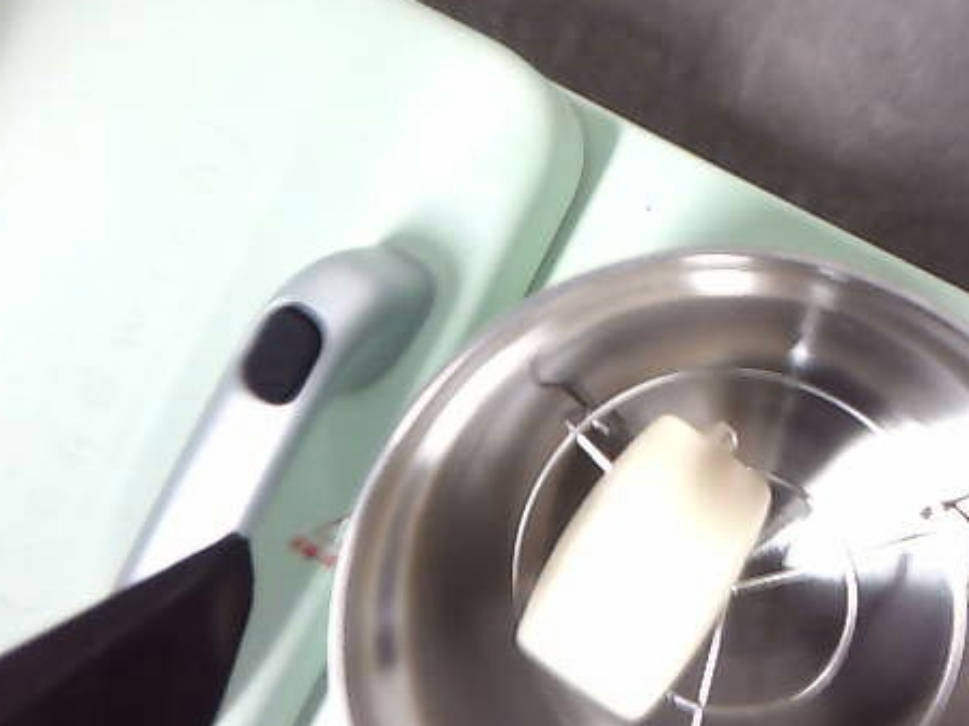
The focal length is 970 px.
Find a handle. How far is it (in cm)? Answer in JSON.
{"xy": [341, 322], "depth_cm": 21.5}
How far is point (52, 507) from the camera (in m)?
0.27
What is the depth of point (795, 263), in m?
0.18
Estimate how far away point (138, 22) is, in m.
0.26
